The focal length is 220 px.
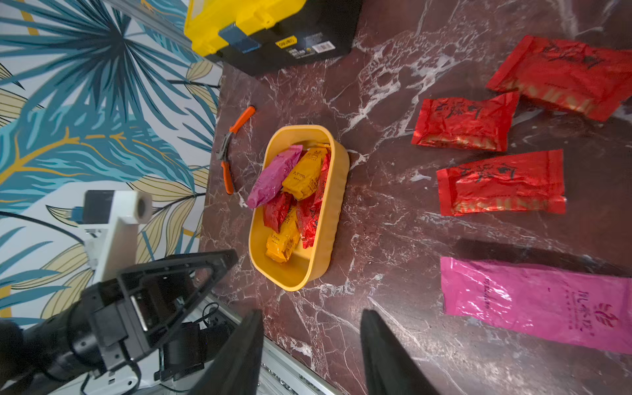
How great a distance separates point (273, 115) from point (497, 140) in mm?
432

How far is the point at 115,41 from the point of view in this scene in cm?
60.5

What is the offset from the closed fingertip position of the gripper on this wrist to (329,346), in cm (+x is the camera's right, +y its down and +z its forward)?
(3.1, 17.7, 26.2)

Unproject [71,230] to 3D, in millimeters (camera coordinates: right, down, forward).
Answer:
(-591, 84, 550)

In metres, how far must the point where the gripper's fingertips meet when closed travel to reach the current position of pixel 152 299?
0.161

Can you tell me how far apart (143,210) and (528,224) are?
396mm

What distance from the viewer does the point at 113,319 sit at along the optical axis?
6.73 inches

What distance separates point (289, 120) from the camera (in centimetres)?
49.2

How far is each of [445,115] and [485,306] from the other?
0.622 ft

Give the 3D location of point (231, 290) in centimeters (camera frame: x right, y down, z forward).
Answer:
(-20.0, 22.8, 56.2)

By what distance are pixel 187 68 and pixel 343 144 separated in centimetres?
66.2

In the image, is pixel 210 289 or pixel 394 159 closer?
pixel 210 289

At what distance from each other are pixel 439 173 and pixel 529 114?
0.098 meters

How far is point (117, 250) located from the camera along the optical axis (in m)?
0.211

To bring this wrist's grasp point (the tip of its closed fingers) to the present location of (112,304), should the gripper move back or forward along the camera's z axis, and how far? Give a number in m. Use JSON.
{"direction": "forward", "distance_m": 0.077}

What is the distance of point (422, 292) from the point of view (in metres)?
0.280

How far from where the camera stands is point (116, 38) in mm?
606

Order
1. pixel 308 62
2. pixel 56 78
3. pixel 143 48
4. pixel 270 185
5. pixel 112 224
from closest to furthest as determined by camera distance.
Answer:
1. pixel 112 224
2. pixel 270 185
3. pixel 308 62
4. pixel 56 78
5. pixel 143 48

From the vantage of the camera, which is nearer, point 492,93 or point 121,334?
point 121,334

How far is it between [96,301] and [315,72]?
0.457m

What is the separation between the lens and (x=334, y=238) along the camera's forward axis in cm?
36.5

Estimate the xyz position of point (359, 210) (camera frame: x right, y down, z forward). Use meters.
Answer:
(0.078, 0.024, 0.352)

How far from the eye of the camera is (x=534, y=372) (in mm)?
209

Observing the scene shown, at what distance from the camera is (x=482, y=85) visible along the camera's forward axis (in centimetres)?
26.4

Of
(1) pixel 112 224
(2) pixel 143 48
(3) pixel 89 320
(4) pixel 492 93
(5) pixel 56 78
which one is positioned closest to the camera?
(3) pixel 89 320

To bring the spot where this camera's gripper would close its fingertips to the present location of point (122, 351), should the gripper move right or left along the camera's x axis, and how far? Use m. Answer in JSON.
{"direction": "left", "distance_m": 0.144}

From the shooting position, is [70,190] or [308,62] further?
[70,190]
